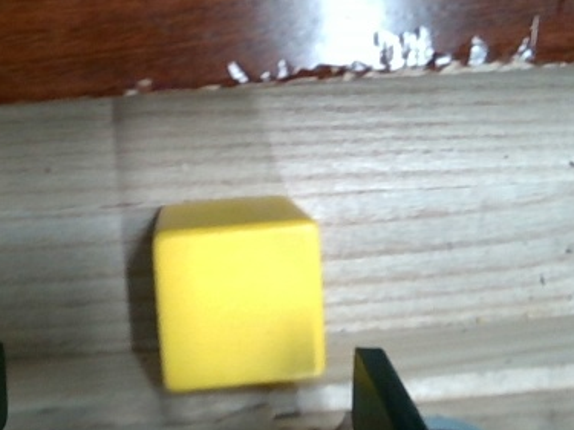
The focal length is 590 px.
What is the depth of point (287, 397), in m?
0.197
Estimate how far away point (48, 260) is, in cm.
22.5
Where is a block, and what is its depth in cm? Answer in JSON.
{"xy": [239, 262], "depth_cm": 18.1}
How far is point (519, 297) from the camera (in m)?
0.241
